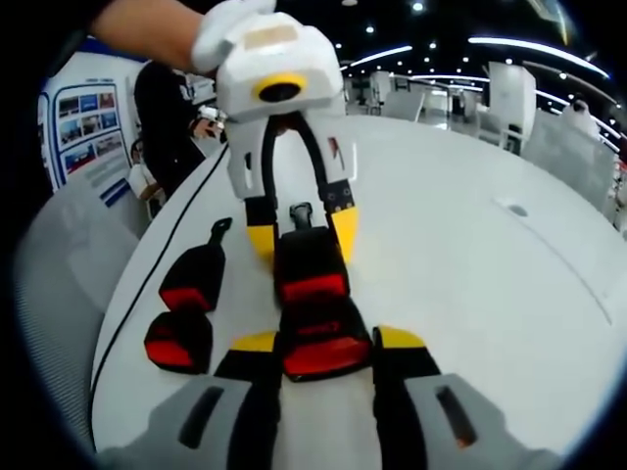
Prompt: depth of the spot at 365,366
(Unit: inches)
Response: 3.9

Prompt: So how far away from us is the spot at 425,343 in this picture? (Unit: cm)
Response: 11.0

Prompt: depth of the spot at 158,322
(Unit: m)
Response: 0.108

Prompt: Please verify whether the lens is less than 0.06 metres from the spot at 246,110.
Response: no

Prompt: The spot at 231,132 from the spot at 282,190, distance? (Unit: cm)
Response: 20.2

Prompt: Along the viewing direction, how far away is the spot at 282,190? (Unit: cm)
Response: 32.4

